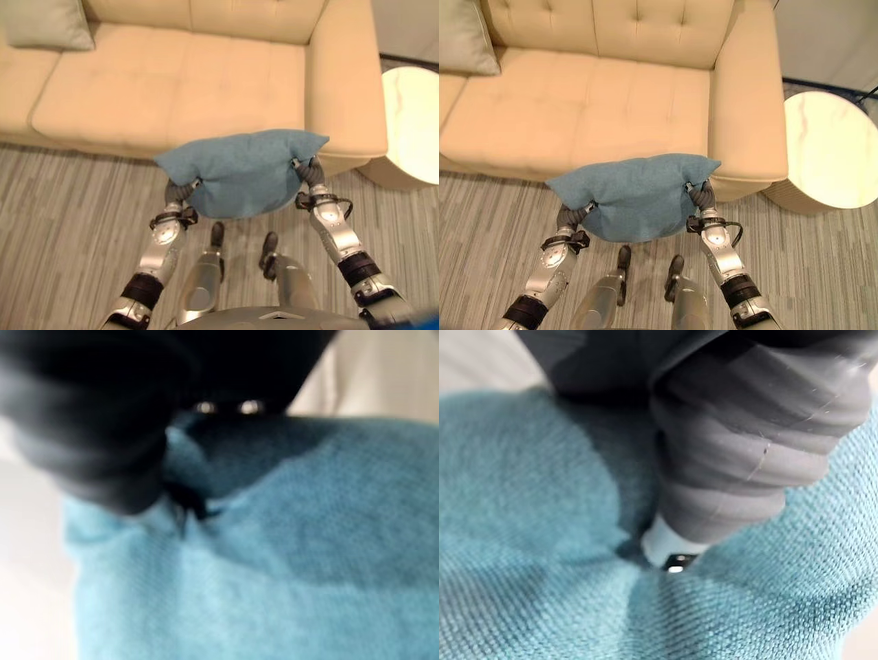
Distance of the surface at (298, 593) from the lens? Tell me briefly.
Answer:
Roughly 0.091 metres.
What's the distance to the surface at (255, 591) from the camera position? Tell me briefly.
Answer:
0.096 metres or so.
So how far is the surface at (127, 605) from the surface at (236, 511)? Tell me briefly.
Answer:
Estimated: 0.069 metres.
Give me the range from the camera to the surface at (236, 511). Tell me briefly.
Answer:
Its depth is about 0.094 metres.
